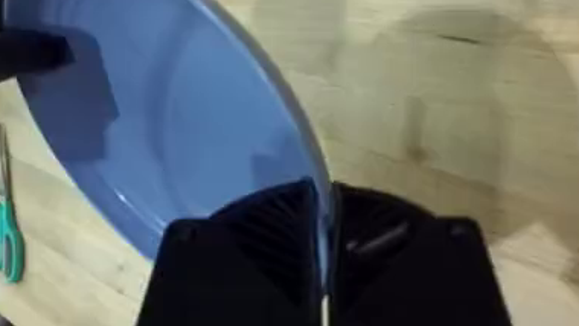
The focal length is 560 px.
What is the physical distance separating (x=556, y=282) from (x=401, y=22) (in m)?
0.20

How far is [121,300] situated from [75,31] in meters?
0.44

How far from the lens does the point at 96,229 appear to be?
0.64 metres

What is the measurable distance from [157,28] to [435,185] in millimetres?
237

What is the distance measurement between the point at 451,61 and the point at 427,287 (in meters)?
0.28

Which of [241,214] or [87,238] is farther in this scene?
[87,238]

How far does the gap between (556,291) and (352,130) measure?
0.18 m

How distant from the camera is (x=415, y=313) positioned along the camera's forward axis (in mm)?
126

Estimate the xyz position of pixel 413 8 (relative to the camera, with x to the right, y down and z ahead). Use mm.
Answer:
(89, -111, 393)

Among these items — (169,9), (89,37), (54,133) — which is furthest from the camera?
(54,133)

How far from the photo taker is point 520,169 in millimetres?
353

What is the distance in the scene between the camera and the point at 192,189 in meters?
0.24

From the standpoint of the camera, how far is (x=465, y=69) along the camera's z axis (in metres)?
0.37

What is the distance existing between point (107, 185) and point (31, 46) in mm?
77

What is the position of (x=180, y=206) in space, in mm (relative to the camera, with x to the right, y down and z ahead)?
(-48, 19, 249)

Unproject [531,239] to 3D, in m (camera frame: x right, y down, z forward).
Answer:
(0.155, 0.049, 0.351)

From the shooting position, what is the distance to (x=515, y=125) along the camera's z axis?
353 millimetres

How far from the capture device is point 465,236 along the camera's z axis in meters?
0.15

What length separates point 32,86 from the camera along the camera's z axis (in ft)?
0.84

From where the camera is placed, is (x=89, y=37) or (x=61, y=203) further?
(x=61, y=203)

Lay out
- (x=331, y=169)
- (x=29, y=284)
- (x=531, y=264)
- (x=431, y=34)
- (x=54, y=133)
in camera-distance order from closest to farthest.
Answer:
(x=54, y=133) < (x=531, y=264) < (x=431, y=34) < (x=331, y=169) < (x=29, y=284)

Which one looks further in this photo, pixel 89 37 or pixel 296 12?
pixel 296 12

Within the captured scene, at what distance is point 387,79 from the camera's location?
408 millimetres
